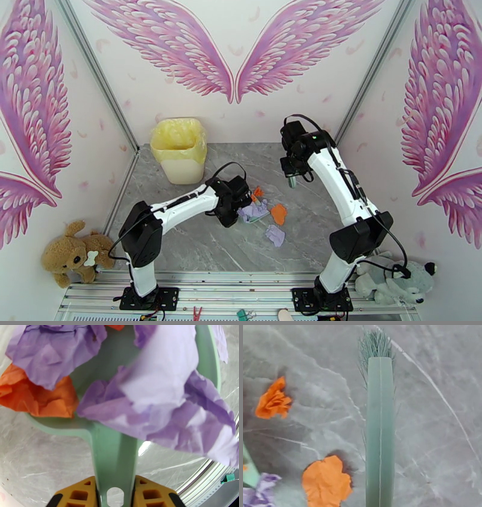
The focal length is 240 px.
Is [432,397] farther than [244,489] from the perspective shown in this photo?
Yes

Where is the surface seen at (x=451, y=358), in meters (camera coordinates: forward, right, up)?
(0.350, 0.137, 0.091)

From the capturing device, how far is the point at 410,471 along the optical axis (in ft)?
1.116

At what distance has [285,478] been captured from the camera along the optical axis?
1.042 ft

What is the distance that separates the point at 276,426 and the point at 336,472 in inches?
4.12

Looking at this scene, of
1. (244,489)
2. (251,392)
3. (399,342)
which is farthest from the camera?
(399,342)

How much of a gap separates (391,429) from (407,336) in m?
0.296

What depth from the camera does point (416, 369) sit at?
342 mm

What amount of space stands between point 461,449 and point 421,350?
164 mm

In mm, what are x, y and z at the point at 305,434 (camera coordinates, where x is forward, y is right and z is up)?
(322, -77, -24)

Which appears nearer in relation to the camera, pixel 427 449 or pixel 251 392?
pixel 251 392

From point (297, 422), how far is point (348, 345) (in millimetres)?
128

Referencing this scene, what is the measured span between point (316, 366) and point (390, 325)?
0.404 feet

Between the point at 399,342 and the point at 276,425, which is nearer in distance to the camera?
the point at 276,425

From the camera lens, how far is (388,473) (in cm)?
7.5

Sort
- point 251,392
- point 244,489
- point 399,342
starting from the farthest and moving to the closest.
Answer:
point 399,342 → point 251,392 → point 244,489

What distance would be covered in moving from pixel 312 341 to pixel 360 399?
0.108m

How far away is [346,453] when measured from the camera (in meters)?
0.329

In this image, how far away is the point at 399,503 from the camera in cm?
33.8

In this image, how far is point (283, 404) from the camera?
1.034 ft

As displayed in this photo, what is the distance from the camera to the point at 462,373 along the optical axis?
1.154 feet

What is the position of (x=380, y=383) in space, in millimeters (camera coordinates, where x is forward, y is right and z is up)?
(81, 6, 11)

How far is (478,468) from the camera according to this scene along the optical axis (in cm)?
35.5
